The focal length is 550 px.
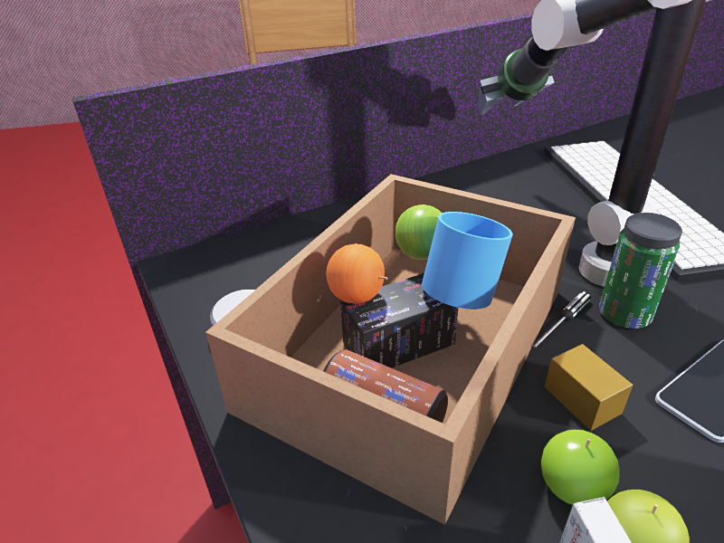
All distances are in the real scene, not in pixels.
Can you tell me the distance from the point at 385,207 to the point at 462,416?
39.8 cm

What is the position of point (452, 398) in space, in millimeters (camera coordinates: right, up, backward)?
(100, -141, -612)

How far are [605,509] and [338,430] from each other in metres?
0.228

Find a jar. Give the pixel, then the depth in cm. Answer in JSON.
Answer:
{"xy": [640, 269], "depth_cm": 63.9}

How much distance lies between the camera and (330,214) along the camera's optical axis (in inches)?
37.24

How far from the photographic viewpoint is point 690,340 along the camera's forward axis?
0.677 meters

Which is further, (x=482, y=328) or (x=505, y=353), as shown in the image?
(x=482, y=328)

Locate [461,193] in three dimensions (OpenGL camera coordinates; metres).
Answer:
(0.134, 0.106, -0.746)

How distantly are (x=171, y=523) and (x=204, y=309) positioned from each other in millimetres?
733

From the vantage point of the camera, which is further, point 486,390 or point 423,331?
point 423,331

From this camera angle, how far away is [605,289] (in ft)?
2.286

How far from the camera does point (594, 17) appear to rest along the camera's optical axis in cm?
62.5

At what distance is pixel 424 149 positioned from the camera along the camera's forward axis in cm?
102.2

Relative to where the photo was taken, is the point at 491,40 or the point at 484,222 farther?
the point at 491,40

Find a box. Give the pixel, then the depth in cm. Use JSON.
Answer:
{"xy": [587, 386], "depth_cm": 56.3}

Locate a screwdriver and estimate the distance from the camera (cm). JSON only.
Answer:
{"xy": [569, 312], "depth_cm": 70.4}

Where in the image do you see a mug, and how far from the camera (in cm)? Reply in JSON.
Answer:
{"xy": [465, 260], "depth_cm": 58.5}

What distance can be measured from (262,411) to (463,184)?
618mm

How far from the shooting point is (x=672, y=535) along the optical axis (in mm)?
428

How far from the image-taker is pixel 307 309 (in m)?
0.673

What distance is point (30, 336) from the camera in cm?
175.2
